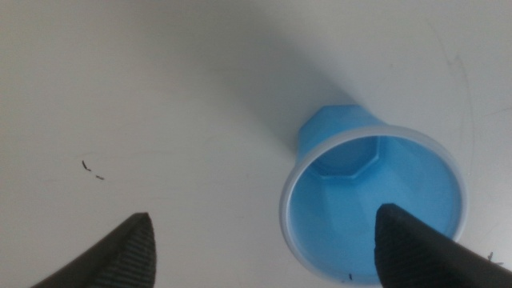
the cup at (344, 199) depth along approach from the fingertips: 2.9 inches
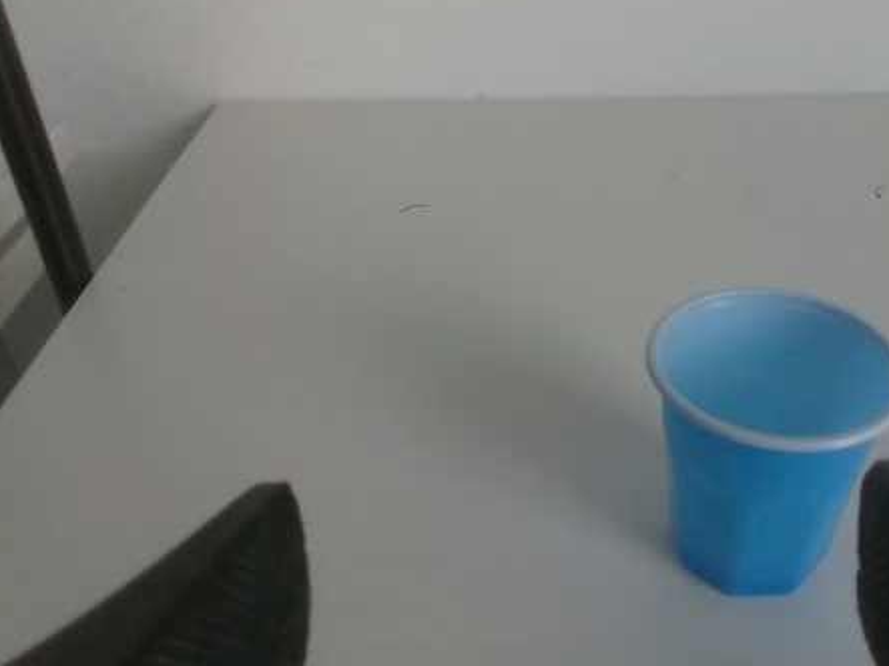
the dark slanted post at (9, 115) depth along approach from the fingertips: 12.0 inches
